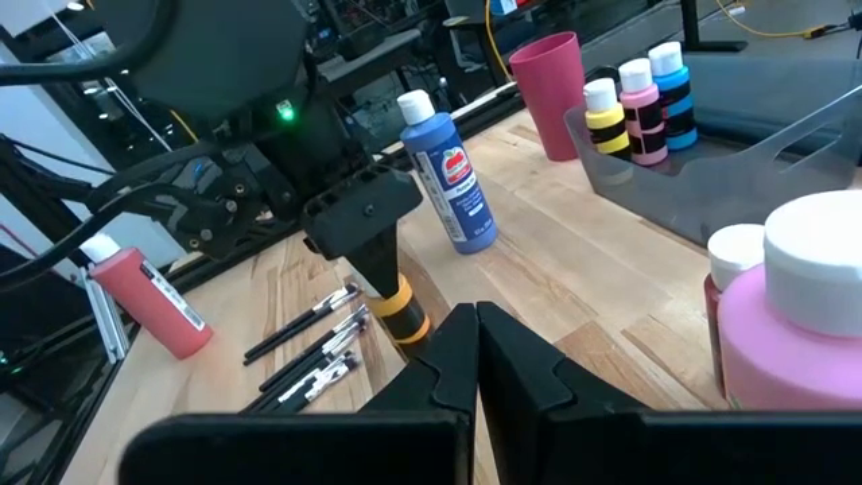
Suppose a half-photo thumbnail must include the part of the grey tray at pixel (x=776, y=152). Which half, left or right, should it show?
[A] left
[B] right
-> B
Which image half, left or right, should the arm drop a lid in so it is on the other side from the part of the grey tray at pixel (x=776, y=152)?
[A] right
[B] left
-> B
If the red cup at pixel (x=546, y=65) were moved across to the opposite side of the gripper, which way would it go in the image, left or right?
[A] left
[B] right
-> A
